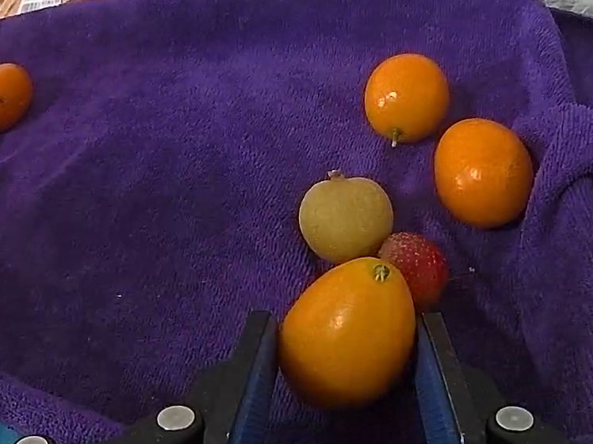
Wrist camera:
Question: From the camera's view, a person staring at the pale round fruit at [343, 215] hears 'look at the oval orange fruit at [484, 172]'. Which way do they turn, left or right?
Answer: right

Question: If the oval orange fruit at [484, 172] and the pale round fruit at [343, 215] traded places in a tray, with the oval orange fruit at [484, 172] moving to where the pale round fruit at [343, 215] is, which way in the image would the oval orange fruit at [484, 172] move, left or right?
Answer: left

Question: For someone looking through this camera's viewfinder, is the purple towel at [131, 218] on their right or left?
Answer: left

